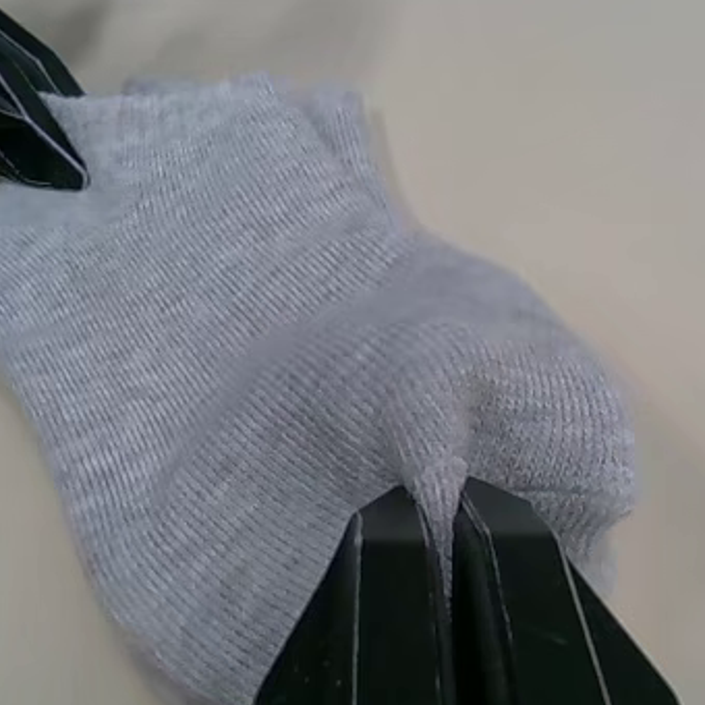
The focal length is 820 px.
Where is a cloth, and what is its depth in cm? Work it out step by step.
Location: (235, 351)
Edges: (52, 474), (463, 253)
Span in the image = √((463 - 52)² + (474 - 253)²) = 467 px
True span ≈ 8.2 cm
Distance from the camera = focal length · true span / span in the image = 820 · 8.2 / 467 = 14.4 cm
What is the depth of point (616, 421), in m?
0.110
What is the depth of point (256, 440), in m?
0.123
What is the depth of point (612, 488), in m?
0.108
